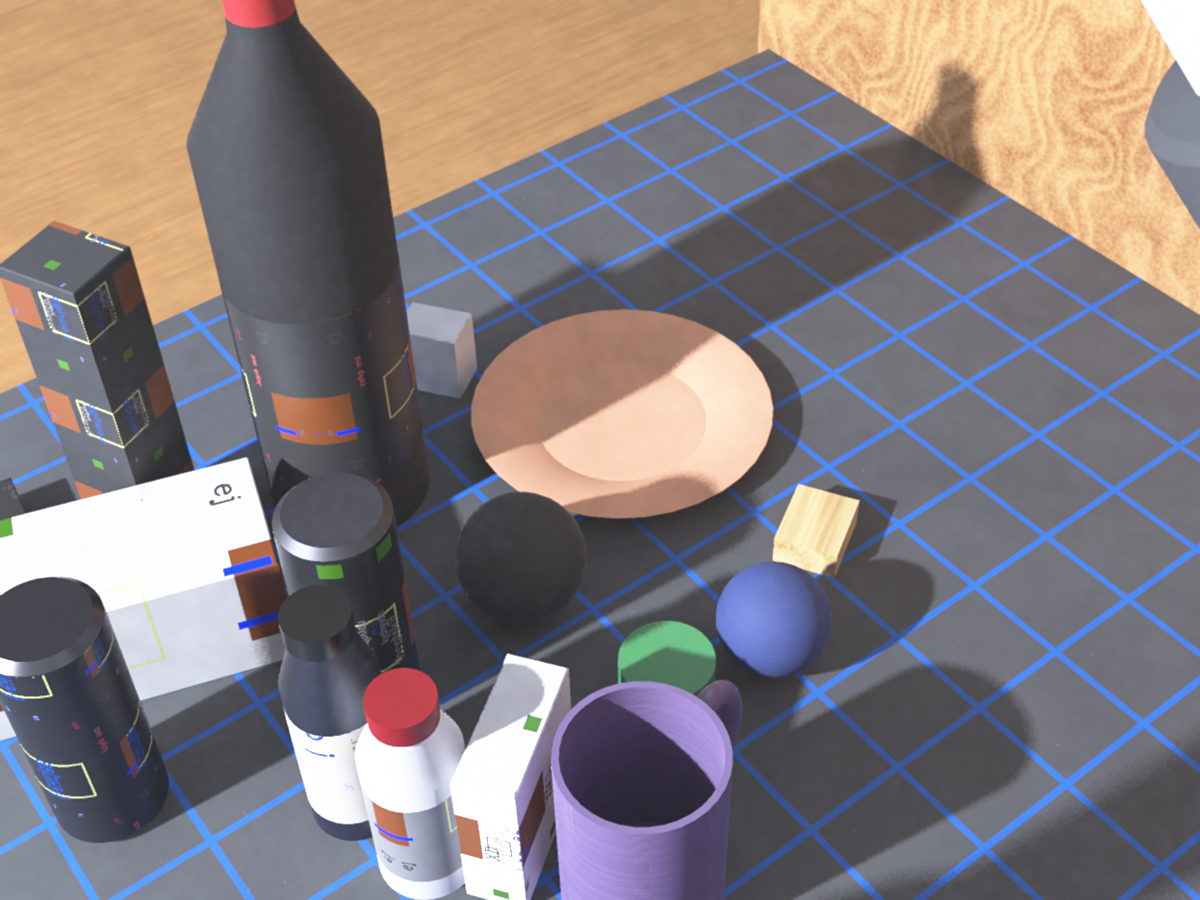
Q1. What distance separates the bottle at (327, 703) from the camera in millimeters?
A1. Approximately 664 millimetres.

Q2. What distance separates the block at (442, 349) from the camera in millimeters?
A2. Approximately 918 millimetres.

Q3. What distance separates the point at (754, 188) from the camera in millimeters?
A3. Approximately 1084 millimetres.

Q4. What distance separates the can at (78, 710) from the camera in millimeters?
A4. Approximately 667 millimetres.

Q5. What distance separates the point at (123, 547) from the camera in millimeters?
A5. Approximately 771 millimetres.

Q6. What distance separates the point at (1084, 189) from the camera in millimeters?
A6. Approximately 1013 millimetres.

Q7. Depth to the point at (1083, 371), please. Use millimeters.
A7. Approximately 948 millimetres.

